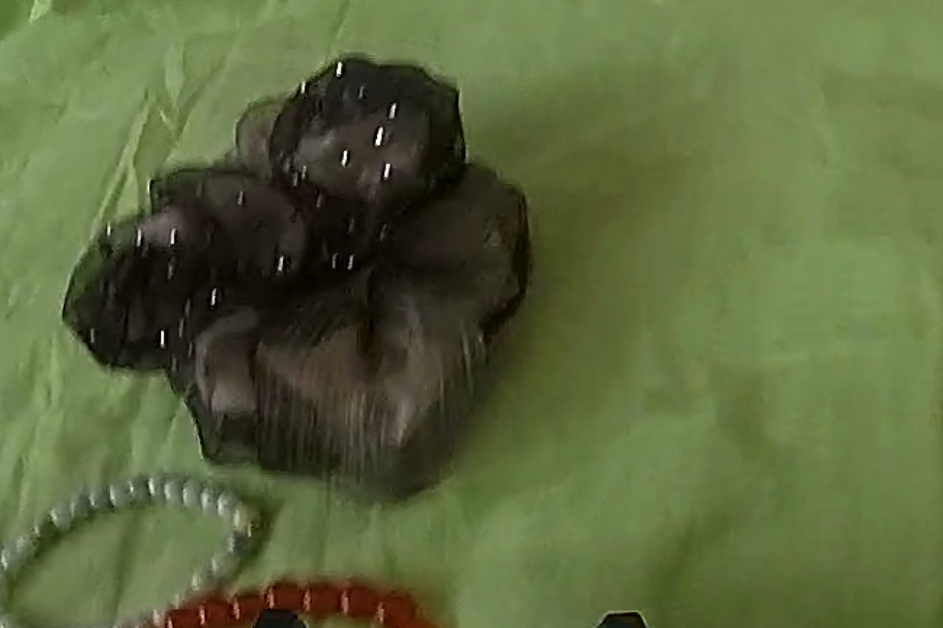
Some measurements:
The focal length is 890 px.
[request] Assess: is the dark sheer scrunchie too wide for a finger spread of 10 cm?
Options: Yes | No
[reply] No
[request] To be centred horizontally in the shot, must the dark sheer scrunchie move to the right or to the left?
Options: right | left
[reply] right
